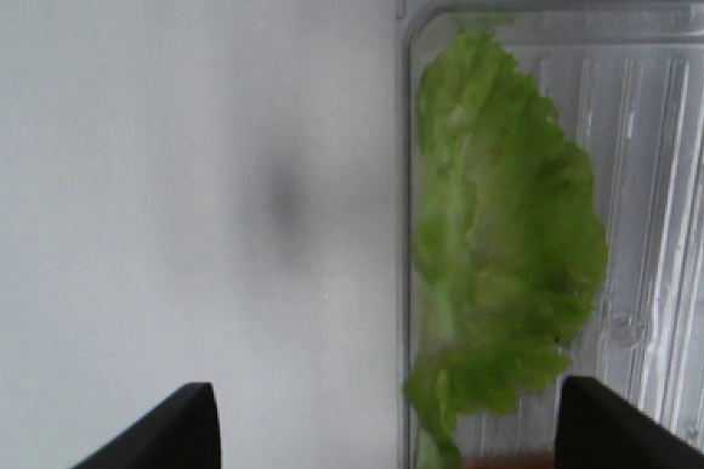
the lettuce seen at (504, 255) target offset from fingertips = right by 3.4 centimeters, up by 1.5 centimeters, forward by 5.6 centimeters
